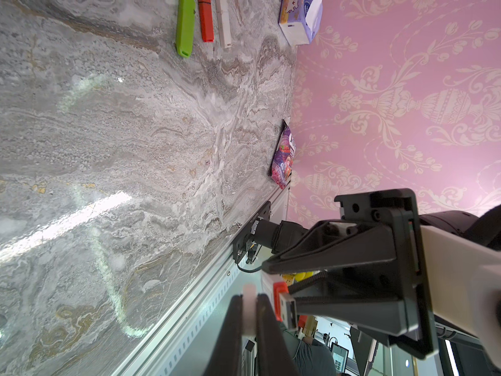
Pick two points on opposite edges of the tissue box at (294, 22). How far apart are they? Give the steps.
Real size ≈ 9.1 cm
Endpoints: (279, 22), (319, 22)
Apparent size = 319 − 279 = 40 px
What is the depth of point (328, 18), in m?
0.582
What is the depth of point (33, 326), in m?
0.178
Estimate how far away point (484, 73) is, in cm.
48.6
